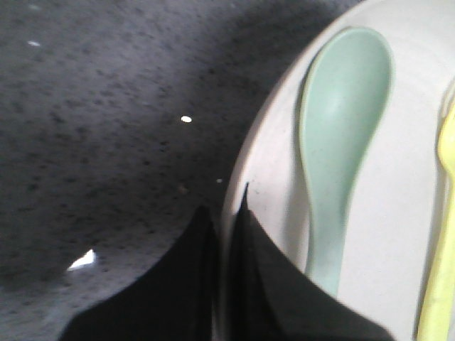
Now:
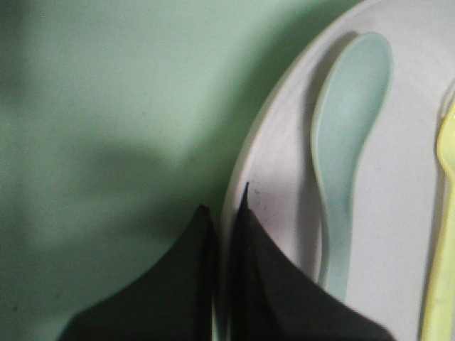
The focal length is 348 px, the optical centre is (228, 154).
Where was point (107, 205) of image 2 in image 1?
hidden
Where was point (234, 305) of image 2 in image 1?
on the gripper
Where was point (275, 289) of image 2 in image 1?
on the gripper
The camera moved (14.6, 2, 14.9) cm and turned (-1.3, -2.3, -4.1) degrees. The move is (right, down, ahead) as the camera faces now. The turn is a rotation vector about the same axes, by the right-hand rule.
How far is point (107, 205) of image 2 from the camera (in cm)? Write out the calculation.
In image 1: hidden, so can't triangulate
Depth by eye ≈ 11.2 cm
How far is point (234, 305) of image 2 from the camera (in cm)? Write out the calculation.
In image 1: it moves with the camera, so can't triangulate
Depth by eye ≈ 10.5 cm
